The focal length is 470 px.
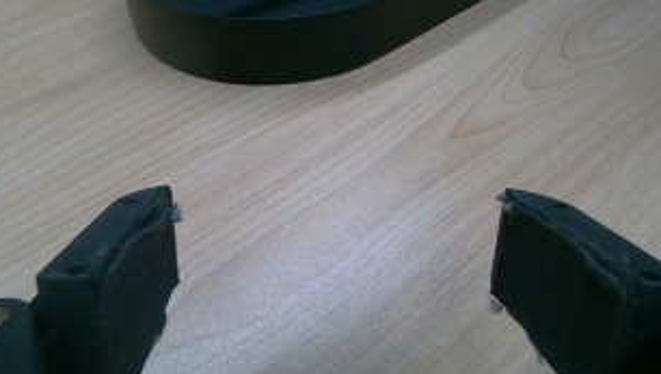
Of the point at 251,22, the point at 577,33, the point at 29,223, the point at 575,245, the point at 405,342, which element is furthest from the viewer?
the point at 577,33

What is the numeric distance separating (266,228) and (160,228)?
0.068 meters

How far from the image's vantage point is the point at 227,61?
19.3cm

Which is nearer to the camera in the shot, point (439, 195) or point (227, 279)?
point (227, 279)

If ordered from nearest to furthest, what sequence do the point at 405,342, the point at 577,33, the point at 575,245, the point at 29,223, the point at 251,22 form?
the point at 575,245
the point at 405,342
the point at 29,223
the point at 251,22
the point at 577,33

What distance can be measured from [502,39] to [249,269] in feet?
0.536

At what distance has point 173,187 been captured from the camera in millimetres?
164

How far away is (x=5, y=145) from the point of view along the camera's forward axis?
17.5 centimetres

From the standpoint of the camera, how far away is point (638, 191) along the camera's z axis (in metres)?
0.168

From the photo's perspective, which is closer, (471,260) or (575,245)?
(575,245)

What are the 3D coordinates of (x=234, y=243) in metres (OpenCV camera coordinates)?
(-0.031, 0.018, 0.149)

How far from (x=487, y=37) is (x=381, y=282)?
5.61 inches

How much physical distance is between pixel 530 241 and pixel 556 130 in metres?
0.112

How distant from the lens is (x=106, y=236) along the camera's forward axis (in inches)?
2.90

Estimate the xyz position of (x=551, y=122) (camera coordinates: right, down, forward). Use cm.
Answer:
(8.5, -2.5, 18.9)

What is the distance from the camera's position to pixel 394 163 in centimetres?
17.4

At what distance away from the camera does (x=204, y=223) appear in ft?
0.504

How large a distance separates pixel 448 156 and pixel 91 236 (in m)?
0.132

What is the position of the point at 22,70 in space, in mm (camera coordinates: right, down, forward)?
(-144, -55, 207)

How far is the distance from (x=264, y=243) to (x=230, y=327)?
0.098 ft

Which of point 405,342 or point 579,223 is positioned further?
point 405,342

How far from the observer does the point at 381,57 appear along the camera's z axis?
21.5 cm

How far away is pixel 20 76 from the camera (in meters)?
0.203
